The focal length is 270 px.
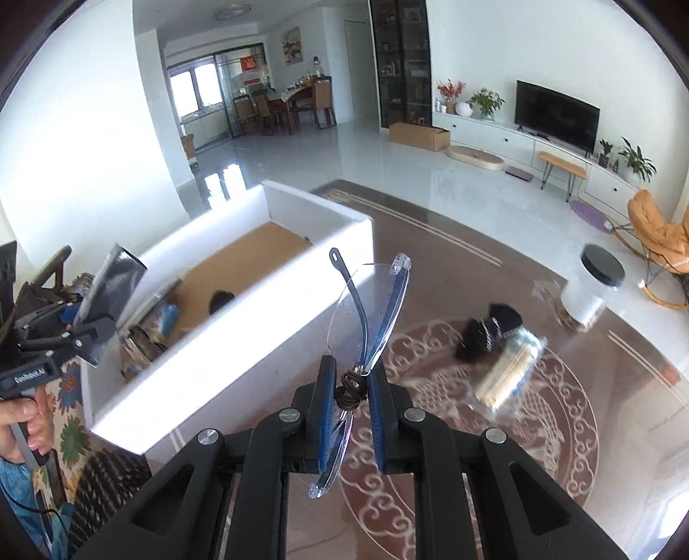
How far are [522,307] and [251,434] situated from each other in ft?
1.428

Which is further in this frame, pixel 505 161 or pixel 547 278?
pixel 505 161

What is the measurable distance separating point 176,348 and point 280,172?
264.9cm

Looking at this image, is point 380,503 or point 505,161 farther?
point 505,161

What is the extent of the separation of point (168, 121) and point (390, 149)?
2.822 metres

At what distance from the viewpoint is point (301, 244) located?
519 mm

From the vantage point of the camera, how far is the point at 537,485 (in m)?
0.041

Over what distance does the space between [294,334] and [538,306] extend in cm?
40.1

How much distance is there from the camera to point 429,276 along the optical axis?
0.434m

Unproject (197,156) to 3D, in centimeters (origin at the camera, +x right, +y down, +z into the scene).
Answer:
(-277.7, -257.1, 381.7)

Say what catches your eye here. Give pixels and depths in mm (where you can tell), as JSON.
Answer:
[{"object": "bin", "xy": [241, 366], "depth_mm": 325}, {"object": "black pouch", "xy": [491, 330], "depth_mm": 297}, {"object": "box", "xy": [108, 297]}, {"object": "black lid", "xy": [603, 265]}]

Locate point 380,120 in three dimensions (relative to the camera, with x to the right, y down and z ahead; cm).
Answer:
(44.6, -243.5, 309.9)

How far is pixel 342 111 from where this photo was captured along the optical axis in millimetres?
3779

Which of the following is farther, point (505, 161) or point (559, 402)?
point (505, 161)

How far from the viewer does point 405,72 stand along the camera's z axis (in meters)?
2.339

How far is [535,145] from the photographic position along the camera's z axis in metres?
1.762

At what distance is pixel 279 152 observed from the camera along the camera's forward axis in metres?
3.066

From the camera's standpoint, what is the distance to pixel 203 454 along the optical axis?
0.055 metres
